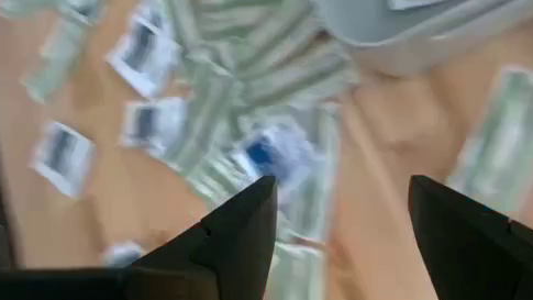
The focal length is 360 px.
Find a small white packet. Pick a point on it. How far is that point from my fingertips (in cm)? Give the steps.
Where the fingertips would meet: pixel (349, 189), depth ≈ 10.9 cm
Small white packet: pixel (64, 148), depth ≈ 30.2 cm
Ahead = object depth - fingertip depth = 30.2 - 10.9 = 19.3 cm
Right of the fingertips ≈ -22.5 cm
Down from the fingertips ≈ -0.1 cm
Distance = √(ahead² + right² + down²) = √(19.3² + (-22.5)² + (-0.1)²) = 29.6 cm
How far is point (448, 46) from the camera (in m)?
0.198
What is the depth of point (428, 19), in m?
0.219
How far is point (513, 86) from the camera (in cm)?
20.1
